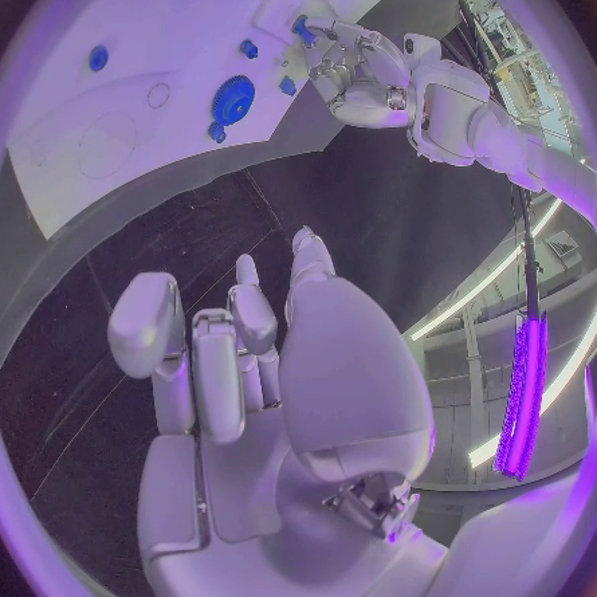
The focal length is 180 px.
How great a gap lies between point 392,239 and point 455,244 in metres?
0.45

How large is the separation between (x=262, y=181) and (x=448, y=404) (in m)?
3.19

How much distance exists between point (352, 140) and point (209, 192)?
0.69 metres

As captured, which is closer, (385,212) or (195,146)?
(195,146)

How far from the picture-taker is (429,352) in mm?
2386

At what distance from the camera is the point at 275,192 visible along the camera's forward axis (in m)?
0.87

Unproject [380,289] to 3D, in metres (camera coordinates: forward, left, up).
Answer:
(1.054, -0.506, 0.046)

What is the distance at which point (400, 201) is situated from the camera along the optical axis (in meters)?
0.80

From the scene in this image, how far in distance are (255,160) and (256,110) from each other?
0.486ft

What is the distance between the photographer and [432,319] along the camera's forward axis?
78.75 inches

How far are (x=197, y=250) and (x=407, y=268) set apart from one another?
3.668 feet

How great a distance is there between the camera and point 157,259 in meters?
0.59

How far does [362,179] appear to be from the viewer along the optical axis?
781 millimetres

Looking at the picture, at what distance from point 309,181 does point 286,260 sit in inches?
13.86

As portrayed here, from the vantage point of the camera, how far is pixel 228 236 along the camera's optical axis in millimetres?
787

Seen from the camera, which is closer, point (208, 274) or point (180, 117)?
point (180, 117)

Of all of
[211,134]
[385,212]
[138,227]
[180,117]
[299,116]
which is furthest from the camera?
[385,212]

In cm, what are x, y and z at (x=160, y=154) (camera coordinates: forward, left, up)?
(15.6, 16.9, 14.2)

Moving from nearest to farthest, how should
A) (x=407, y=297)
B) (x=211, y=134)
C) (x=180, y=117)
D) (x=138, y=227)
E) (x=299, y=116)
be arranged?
(x=180, y=117) → (x=211, y=134) → (x=299, y=116) → (x=138, y=227) → (x=407, y=297)

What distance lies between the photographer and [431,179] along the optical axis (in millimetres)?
711

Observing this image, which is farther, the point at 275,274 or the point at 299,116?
the point at 275,274

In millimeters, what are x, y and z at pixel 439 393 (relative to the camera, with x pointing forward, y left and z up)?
(2142, -2166, -1166)

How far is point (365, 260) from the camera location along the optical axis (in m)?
0.98
